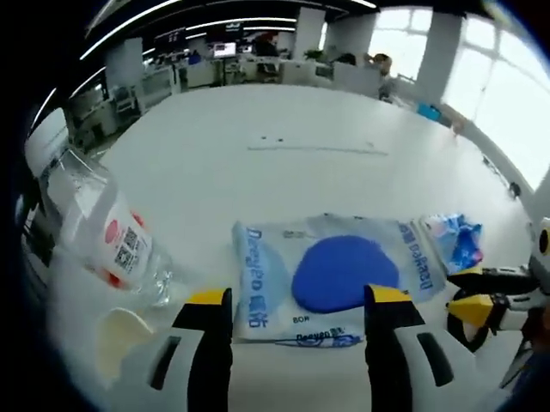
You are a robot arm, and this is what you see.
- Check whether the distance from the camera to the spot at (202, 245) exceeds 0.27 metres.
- No.
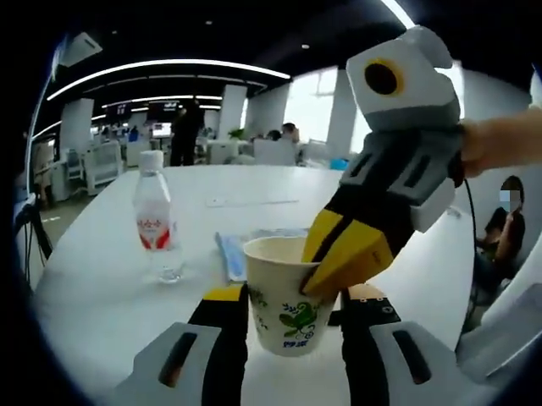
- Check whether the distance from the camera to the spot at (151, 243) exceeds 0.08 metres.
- Yes.
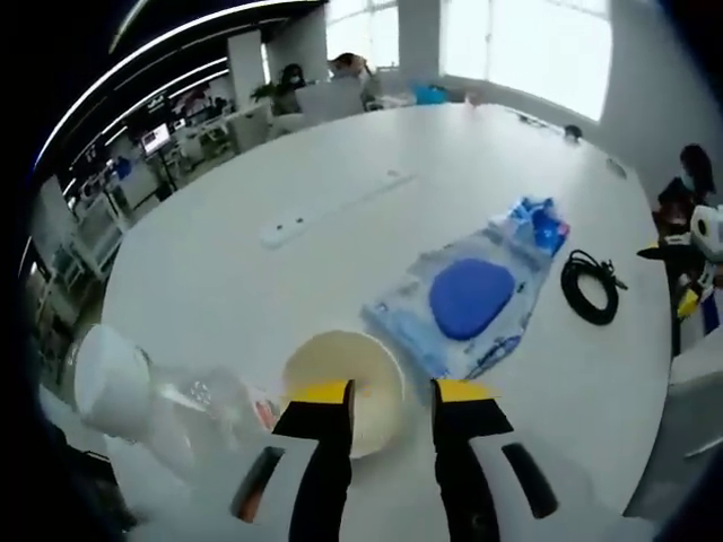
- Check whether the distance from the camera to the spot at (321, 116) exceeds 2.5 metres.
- No.
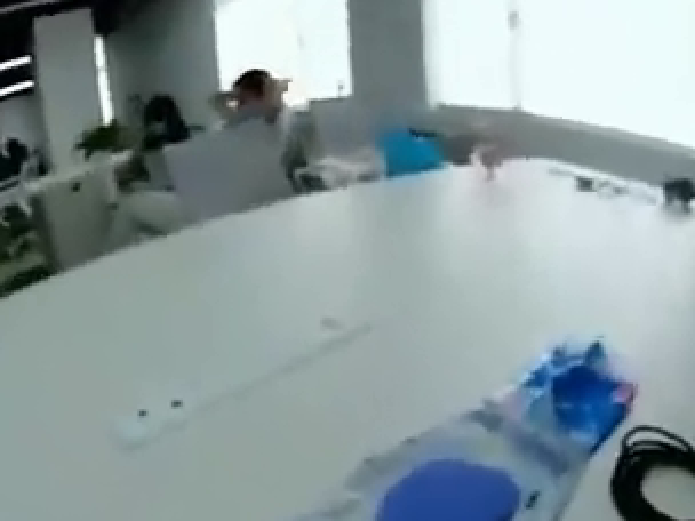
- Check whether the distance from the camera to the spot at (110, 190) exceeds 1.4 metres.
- Yes.
